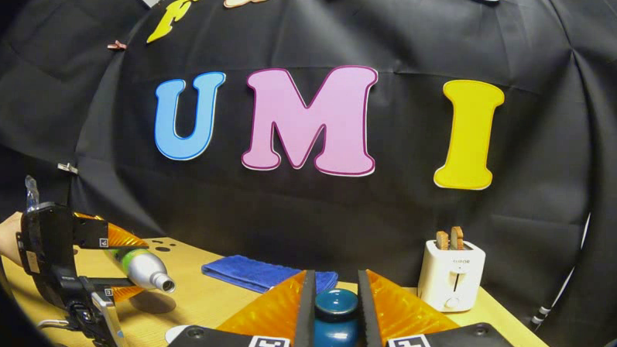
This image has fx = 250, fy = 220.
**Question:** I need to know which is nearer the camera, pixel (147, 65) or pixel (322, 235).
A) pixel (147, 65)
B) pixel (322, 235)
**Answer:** B) pixel (322, 235)

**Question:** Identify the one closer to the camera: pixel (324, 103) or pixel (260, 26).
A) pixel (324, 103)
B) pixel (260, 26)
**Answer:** A) pixel (324, 103)

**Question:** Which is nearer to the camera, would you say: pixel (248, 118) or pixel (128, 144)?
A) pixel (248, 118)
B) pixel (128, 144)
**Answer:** A) pixel (248, 118)

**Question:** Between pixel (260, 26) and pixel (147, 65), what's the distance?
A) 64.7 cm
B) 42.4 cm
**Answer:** A) 64.7 cm

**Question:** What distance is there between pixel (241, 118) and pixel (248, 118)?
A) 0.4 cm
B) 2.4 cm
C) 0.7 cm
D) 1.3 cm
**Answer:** B) 2.4 cm

